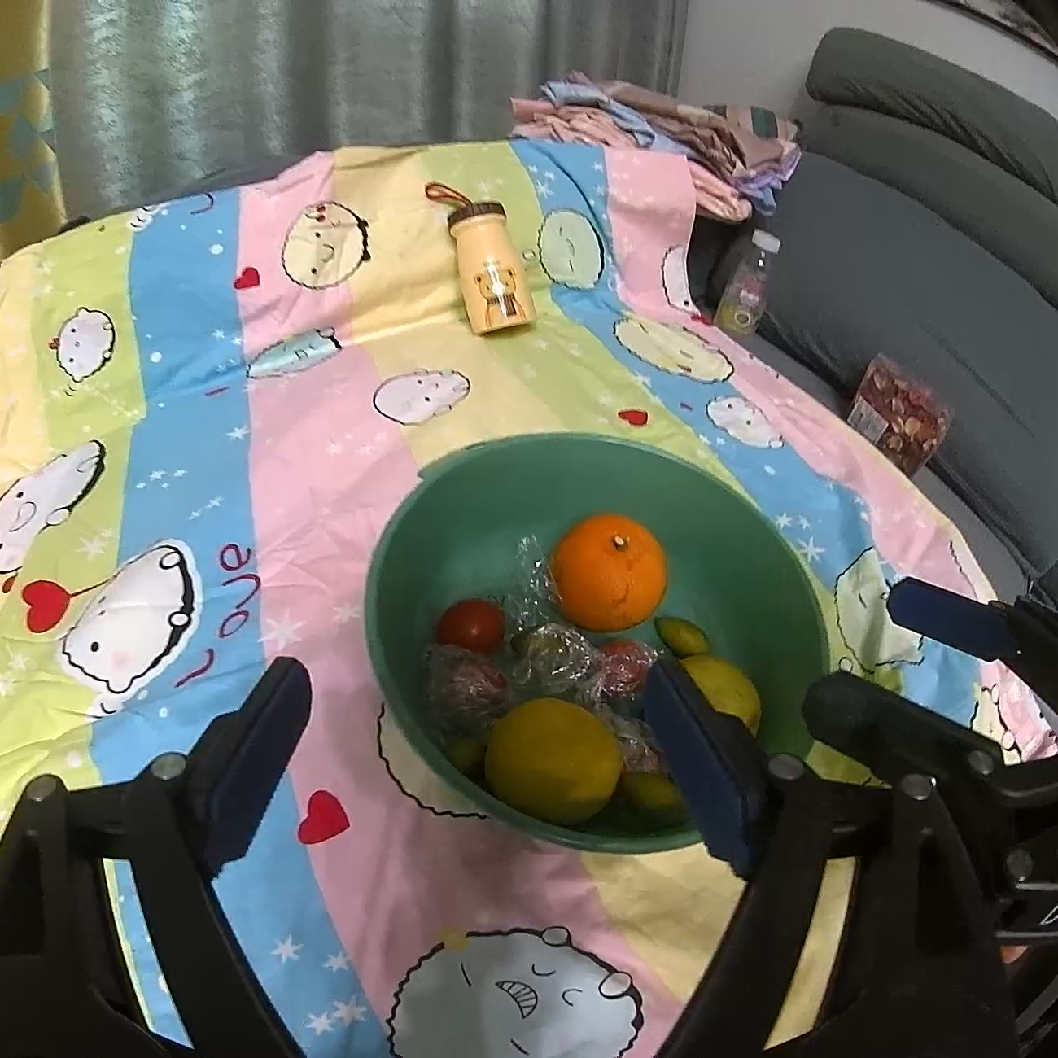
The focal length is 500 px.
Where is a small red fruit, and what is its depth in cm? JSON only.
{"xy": [474, 622], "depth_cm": 24.4}
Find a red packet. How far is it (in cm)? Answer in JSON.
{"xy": [895, 413], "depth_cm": 42.2}
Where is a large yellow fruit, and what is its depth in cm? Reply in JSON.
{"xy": [552, 758], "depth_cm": 17.8}
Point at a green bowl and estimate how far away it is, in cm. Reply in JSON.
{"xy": [448, 545], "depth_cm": 25.2}
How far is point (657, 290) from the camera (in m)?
0.614
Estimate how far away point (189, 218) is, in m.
0.381
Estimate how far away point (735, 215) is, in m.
0.498
